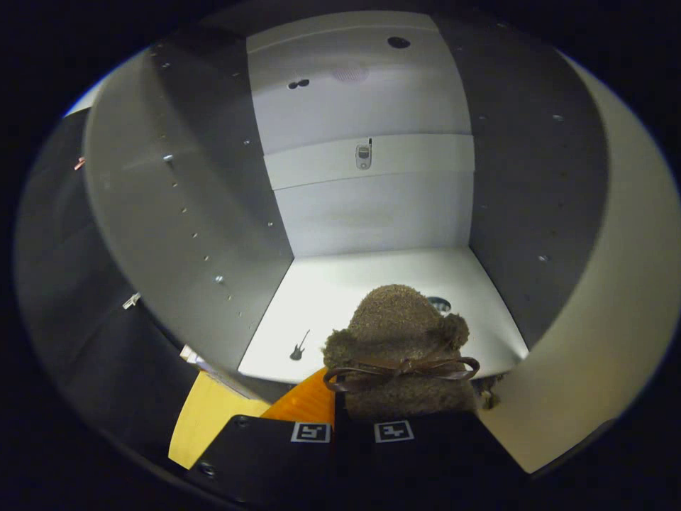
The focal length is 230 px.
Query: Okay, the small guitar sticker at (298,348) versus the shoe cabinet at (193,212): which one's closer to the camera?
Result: The shoe cabinet, by the look of it.
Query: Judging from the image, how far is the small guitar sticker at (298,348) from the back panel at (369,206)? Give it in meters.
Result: Close to 0.27 meters.
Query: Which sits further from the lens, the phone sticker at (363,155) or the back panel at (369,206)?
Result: My answer is the back panel.
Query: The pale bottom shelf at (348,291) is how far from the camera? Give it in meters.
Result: About 0.33 meters.
